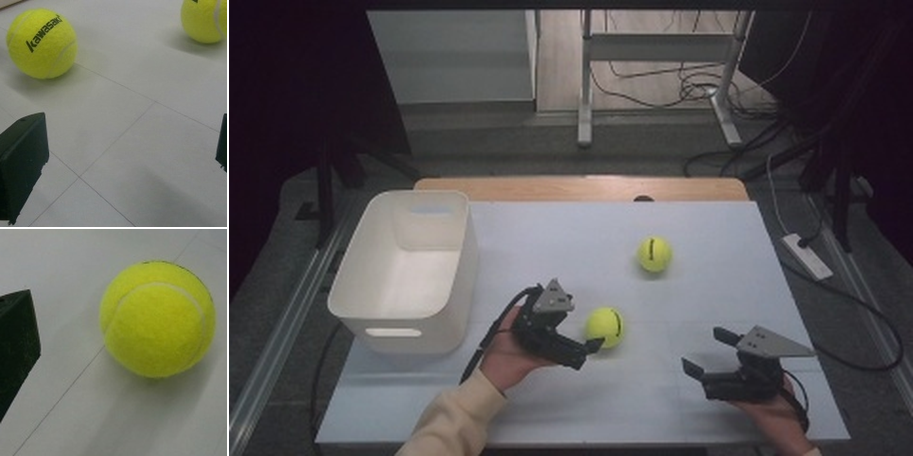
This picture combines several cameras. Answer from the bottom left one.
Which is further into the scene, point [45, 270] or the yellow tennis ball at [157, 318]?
point [45, 270]

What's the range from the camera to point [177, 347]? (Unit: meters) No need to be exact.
0.13

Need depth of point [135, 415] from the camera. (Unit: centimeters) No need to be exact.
17

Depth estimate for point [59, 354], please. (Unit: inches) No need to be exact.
7

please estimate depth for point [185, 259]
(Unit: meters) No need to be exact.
0.23

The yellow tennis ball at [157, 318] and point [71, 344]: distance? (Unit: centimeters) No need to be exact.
8

